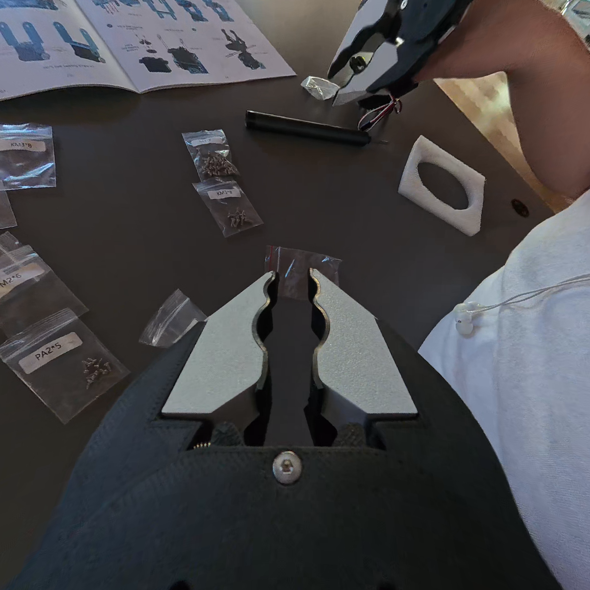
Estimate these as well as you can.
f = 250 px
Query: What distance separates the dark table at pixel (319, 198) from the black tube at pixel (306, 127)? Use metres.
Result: 0.091m.
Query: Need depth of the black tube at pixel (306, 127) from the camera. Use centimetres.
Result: 28.9cm.
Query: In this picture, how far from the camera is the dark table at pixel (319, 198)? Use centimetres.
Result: 27.3cm.
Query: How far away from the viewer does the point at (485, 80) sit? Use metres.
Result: 3.414m.
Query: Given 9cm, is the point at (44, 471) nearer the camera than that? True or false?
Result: False.
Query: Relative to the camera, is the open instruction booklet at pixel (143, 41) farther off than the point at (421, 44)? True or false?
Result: True.
